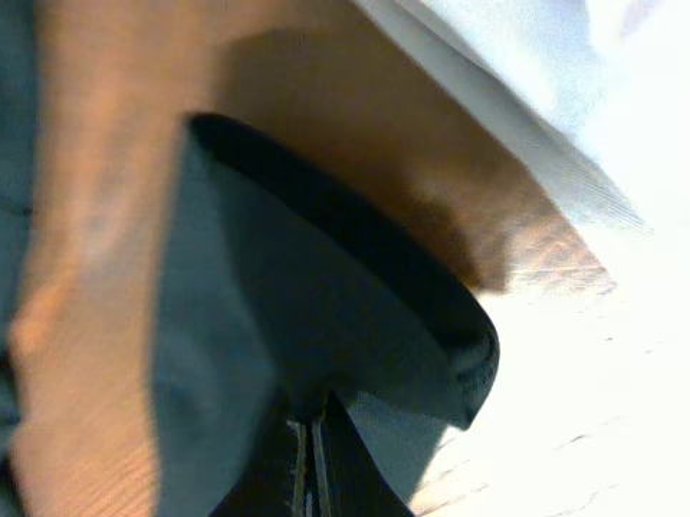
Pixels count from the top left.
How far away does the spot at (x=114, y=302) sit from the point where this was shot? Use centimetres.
18.6
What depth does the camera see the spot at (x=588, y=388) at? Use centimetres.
12.8
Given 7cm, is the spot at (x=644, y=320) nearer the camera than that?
Nope.
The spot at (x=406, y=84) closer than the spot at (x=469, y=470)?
Yep.
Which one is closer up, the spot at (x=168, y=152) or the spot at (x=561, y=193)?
spot at (x=561, y=193)
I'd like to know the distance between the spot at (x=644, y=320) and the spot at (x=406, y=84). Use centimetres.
8.1
